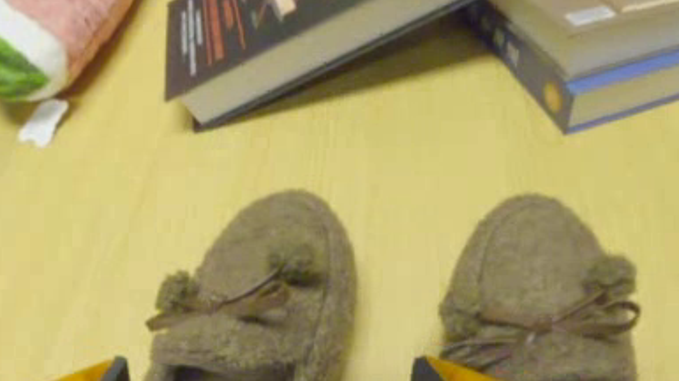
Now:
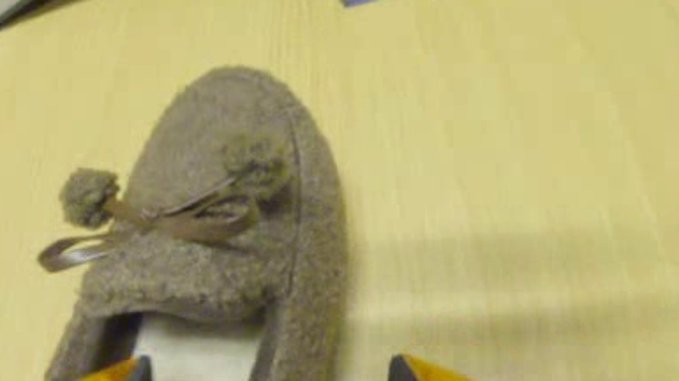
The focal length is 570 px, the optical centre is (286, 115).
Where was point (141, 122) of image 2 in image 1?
[411, 235]
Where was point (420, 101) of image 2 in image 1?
[641, 222]
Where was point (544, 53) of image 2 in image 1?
out of view
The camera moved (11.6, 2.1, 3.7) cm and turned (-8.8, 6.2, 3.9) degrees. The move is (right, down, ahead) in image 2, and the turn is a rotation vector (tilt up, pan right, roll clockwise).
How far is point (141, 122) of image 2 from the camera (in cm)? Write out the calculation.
In image 1: (411, 235)
Lens distortion: too large to triangulate
Depth ≈ 29.0 cm
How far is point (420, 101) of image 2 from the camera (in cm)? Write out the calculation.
In image 1: (641, 222)
Lens distortion: too large to triangulate
Depth ≈ 27.6 cm
